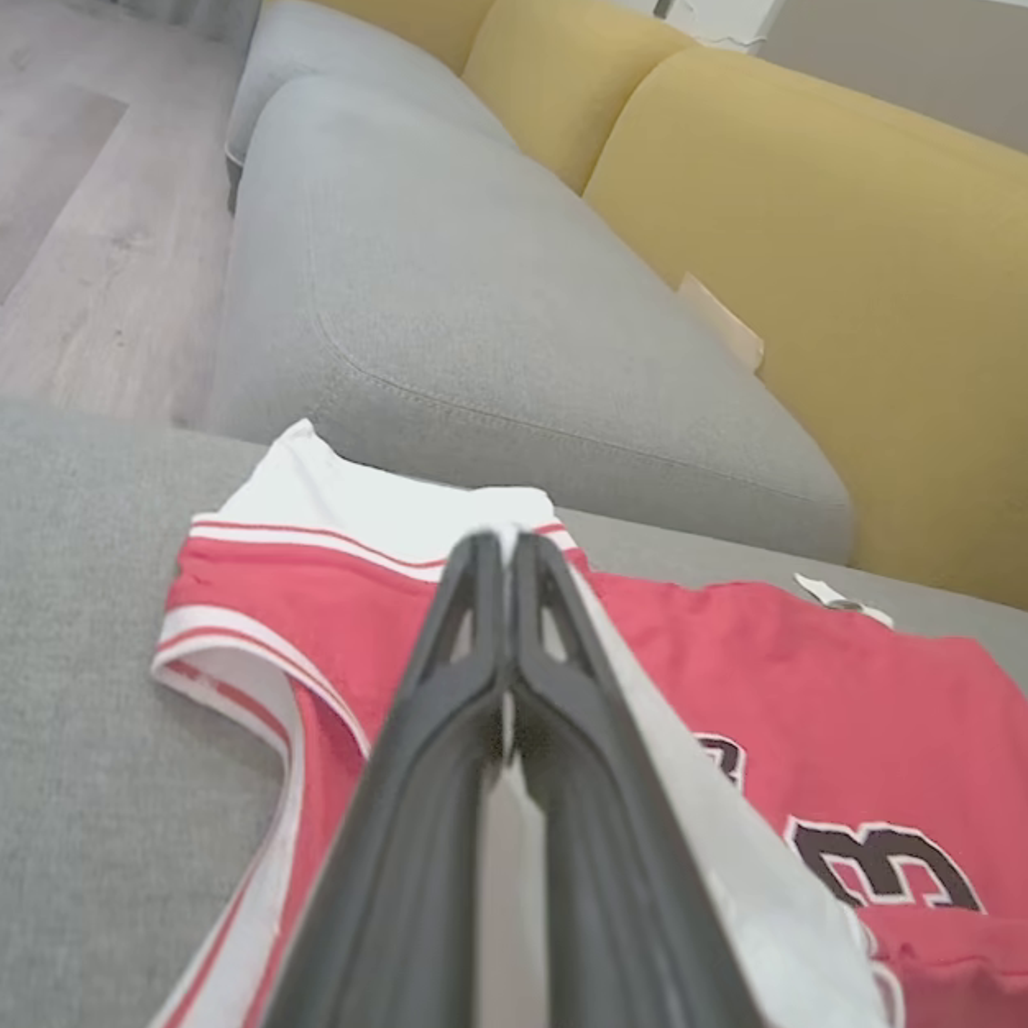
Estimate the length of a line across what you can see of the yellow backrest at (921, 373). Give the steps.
Actual size ~ 42.9 cm
Endpoints: (860, 532), (1008, 150)
Size in pixels = sqrt((1008 - 860)**2 + (532 - 150)**2) = 410 px
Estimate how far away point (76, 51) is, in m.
2.188
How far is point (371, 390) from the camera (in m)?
0.556
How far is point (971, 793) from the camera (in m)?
0.325
